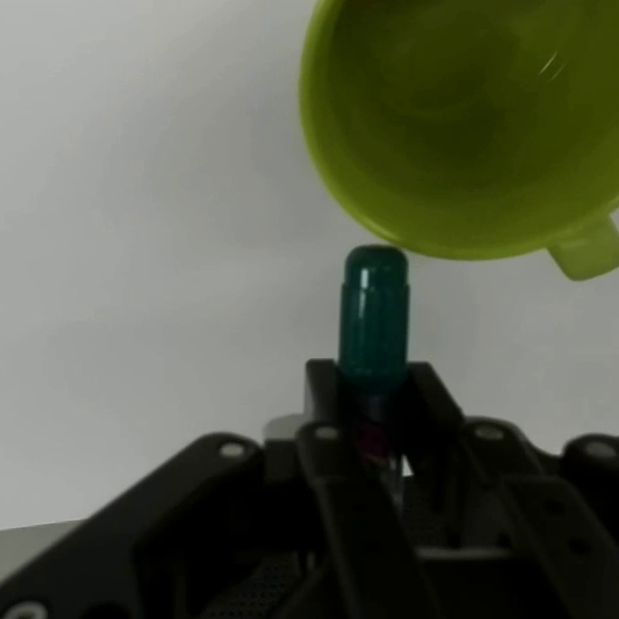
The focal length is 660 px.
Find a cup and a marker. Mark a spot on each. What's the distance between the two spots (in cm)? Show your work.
Cup: pixel (502, 118), depth ≈ 22.4 cm
Marker: pixel (374, 316), depth ≈ 15.6 cm
Gap in the image plane ≈ 8.8 cm
Depth gap = 22.4 − 15.6 = 6.8 cm
Total distance = √(gap in the image plane² + depth gap²) = √(8.8² + 6.8²) = 11.1 cm
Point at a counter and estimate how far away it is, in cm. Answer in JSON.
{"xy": [33, 272], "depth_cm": 32.4}
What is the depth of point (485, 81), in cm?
22.6
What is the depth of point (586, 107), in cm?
19.2
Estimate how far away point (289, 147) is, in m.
0.266
